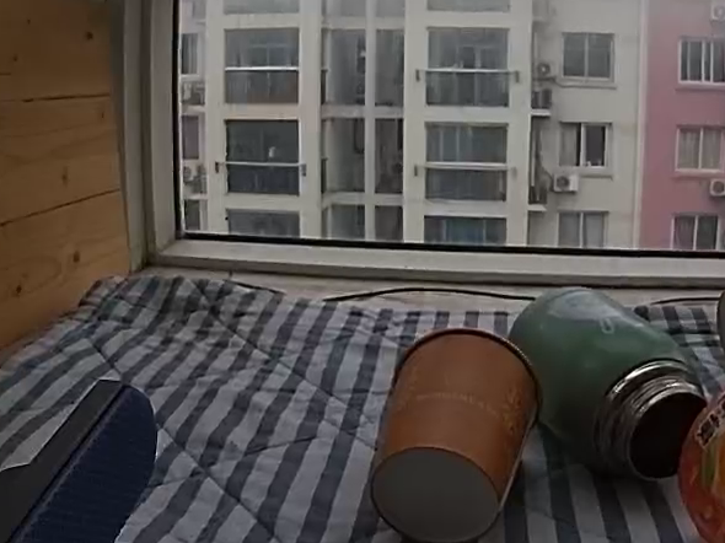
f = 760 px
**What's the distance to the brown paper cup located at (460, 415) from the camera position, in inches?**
11.7 inches

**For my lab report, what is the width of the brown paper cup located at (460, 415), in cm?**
5.9 centimetres

